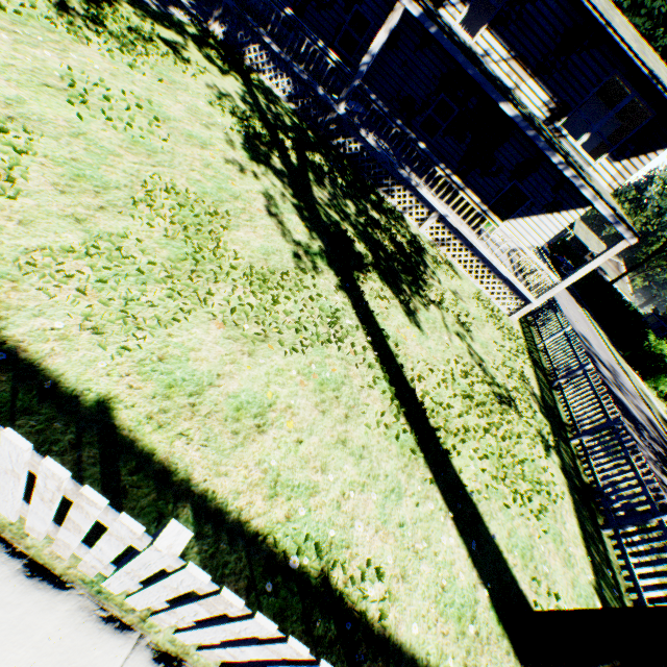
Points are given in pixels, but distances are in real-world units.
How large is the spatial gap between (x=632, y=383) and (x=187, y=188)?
29.7 metres

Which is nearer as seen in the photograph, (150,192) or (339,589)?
(339,589)

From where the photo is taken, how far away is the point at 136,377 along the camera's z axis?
3.11m

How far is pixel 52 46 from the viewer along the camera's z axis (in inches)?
213

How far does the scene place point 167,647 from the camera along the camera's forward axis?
7.00ft

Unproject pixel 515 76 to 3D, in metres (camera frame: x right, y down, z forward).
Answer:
(7.26, -10.26, 13.32)

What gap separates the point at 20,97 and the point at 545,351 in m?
15.0

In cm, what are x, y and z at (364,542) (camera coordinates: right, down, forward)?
(33, 221, 354)

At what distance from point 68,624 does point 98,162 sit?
500cm

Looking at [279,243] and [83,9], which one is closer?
[279,243]

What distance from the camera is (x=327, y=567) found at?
3139mm

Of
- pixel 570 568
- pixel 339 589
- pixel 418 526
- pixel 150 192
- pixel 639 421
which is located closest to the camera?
pixel 339 589

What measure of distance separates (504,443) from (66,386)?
7165 mm

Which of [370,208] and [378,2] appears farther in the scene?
[378,2]

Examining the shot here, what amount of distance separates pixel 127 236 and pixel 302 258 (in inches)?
115

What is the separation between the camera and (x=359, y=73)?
10.8 m

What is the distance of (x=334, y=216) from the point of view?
8.37 m

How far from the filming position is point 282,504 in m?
3.24

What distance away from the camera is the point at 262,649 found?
1.70m

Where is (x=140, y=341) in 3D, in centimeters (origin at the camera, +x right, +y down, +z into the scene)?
(-194, 8, 335)

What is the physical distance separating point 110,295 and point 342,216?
21.1 feet

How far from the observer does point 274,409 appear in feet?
12.6

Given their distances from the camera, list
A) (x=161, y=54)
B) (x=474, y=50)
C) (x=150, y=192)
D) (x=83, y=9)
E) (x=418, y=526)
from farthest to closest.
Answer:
(x=474, y=50), (x=161, y=54), (x=83, y=9), (x=150, y=192), (x=418, y=526)
